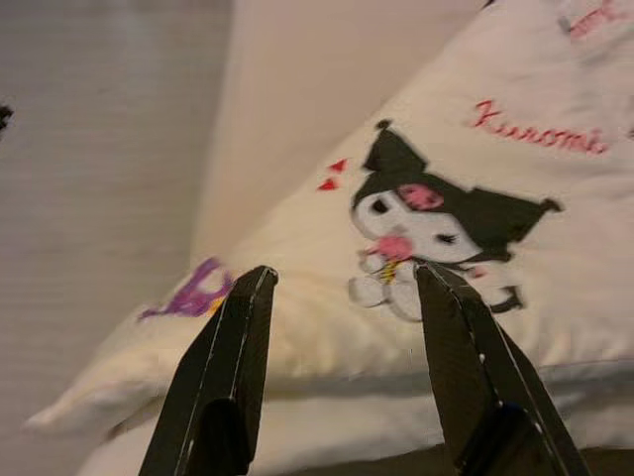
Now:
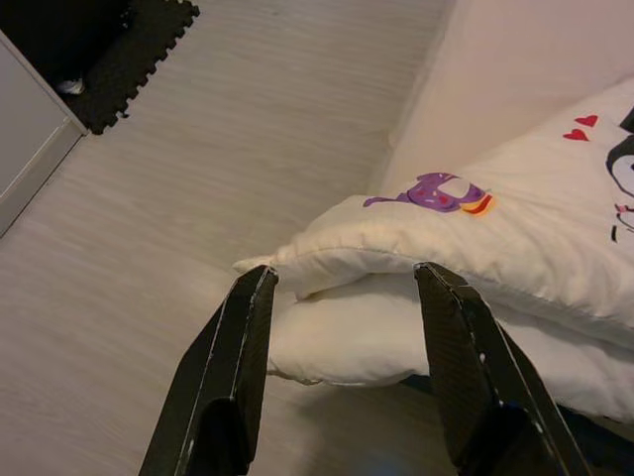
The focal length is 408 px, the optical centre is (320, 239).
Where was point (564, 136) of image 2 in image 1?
[318, 189]
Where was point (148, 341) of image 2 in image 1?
out of view
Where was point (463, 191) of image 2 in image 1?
[219, 284]
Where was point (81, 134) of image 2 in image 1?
out of view
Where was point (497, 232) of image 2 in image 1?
hidden
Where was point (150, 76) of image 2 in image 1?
out of view
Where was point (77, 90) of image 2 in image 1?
out of view
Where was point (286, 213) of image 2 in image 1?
[152, 298]
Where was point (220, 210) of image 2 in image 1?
[81, 318]
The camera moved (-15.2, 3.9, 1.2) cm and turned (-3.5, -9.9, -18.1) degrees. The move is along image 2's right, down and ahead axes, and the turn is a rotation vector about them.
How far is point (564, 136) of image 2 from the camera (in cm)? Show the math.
Match in image 1: (318, 189)
Lens distortion: small
Corrected for the turn = (318, 189) rotated by (3.5, 9.9, 18.1) degrees = (408, 176)
Shift in x = 408 - 564 = -156 px
Pixels from centre = 408 - 320 = 88 px
Depth = (focal length × move right - pixels from centre × move ahead) / shift = (408 × (-15.2) - 88 × 1.2) / (-156) = (-6201.6 - 105.6) / (-156) = -6307.2 / (-156) = 40.4 cm
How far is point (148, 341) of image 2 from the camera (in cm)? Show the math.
Match in image 1: out of view, so can't triangulate
Estimated depth ≈ 87.0 cm
